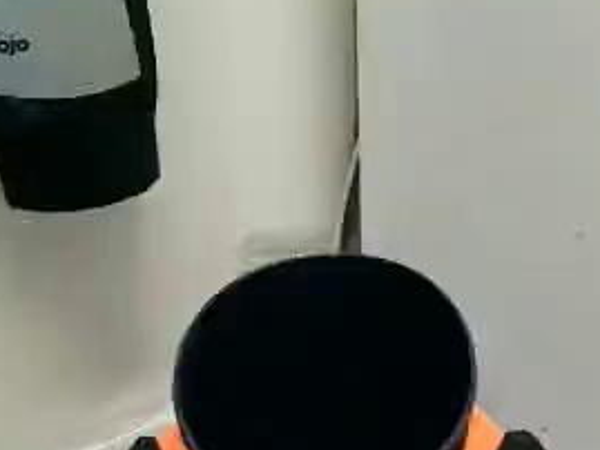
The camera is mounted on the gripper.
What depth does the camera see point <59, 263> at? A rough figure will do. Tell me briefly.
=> Estimated at 0.40m.
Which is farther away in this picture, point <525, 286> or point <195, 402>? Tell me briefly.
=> Point <525, 286> is further away.
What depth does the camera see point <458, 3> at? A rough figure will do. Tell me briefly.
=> Depth: 0.33m.
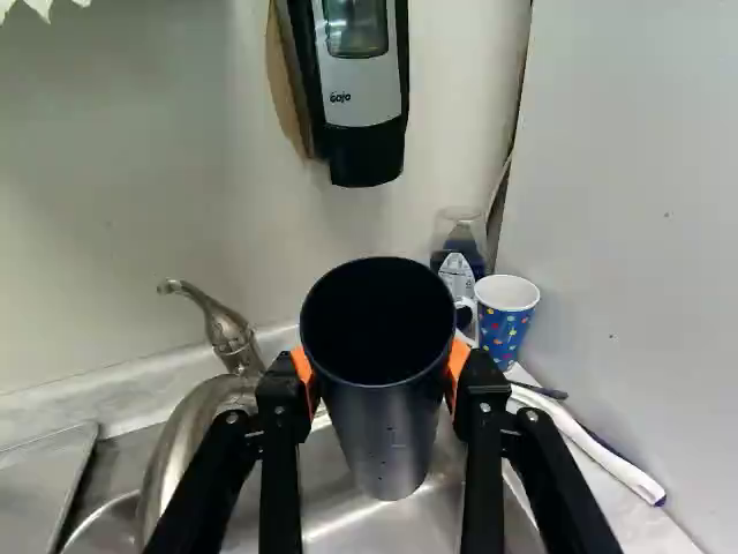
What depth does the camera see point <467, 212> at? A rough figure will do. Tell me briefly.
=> Estimated at 0.42m.
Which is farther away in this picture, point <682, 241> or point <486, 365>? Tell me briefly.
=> Point <682, 241> is further away.
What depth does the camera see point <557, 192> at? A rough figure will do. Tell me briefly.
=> Depth: 0.33m.
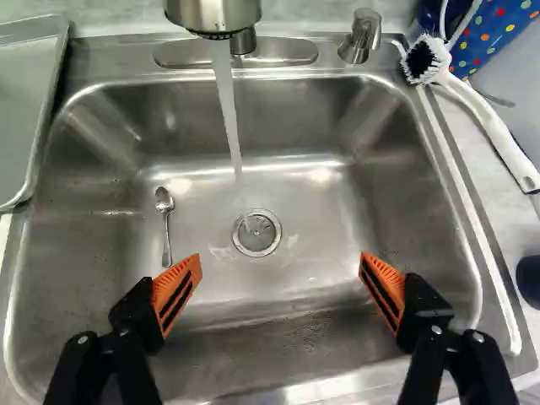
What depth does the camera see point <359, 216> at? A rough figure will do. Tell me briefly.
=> Estimated at 0.46m.
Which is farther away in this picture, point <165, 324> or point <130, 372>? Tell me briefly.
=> Point <165, 324> is further away.
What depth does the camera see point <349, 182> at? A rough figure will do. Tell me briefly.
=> Depth: 0.48m.
